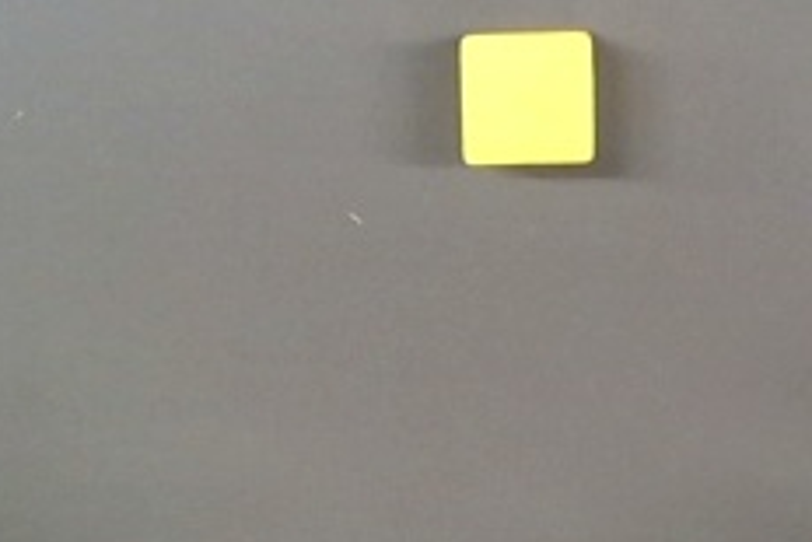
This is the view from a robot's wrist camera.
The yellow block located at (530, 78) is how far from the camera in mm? Around 509 mm.
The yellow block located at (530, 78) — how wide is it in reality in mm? Around 49 mm.
